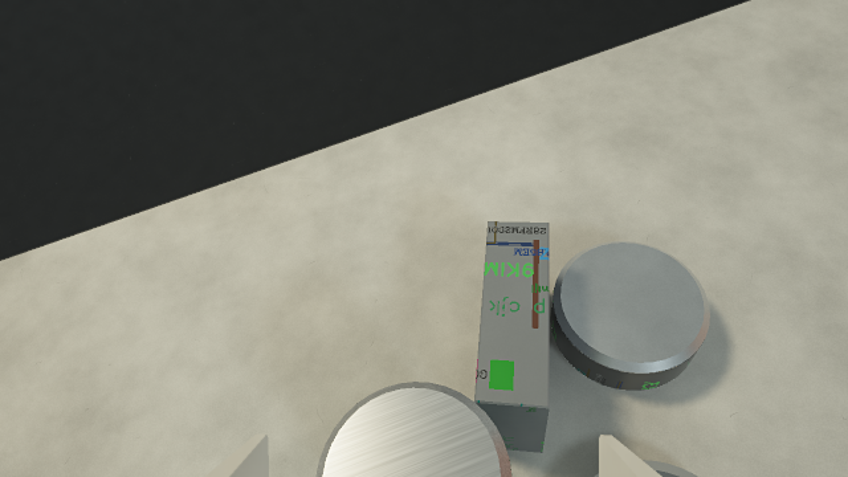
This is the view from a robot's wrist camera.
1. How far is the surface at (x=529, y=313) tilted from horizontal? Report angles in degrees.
0
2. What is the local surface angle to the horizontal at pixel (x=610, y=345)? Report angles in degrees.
0
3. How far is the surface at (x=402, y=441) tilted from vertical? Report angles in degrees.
90
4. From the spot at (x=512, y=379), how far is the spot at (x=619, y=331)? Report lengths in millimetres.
85
